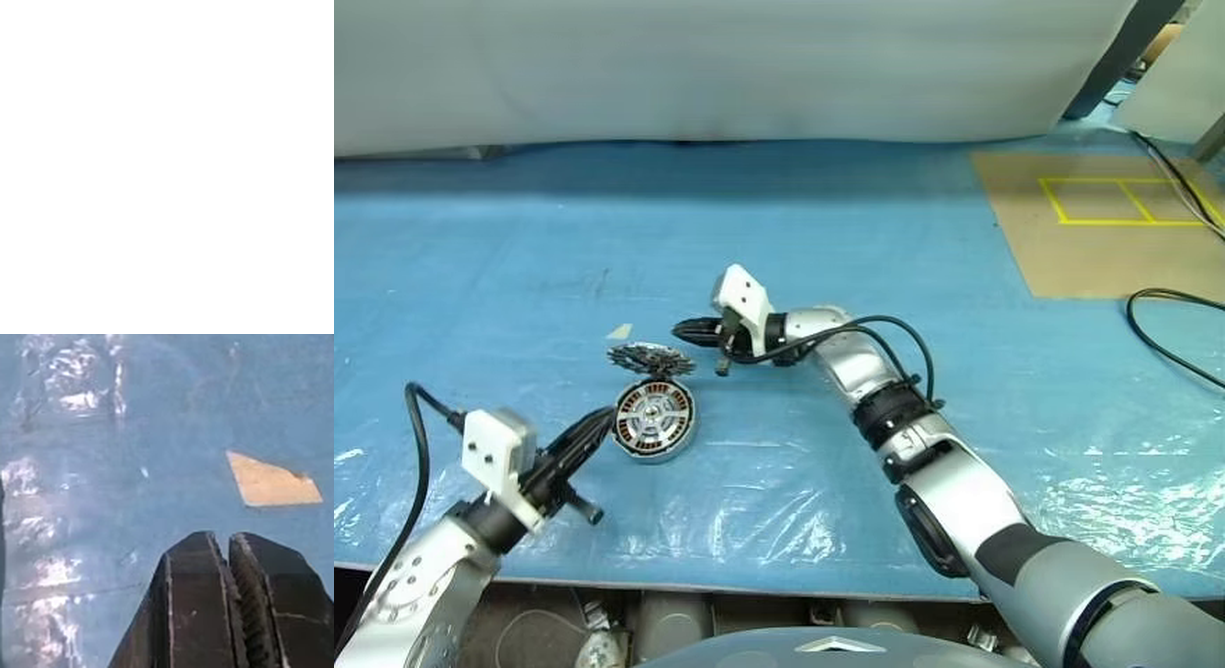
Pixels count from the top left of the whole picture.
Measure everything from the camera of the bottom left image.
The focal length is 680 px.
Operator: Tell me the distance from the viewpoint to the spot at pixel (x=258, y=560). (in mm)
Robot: About 82 mm from the camera.
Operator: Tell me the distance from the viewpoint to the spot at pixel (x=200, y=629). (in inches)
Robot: 2.9 in from the camera.
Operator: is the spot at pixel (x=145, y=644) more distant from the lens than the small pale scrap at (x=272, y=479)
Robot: no
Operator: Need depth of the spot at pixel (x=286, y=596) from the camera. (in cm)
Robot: Looks like 7.6 cm.
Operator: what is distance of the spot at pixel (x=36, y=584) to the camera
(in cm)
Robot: I'd estimate 19.2 cm.
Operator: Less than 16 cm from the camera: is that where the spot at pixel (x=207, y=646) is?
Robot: yes
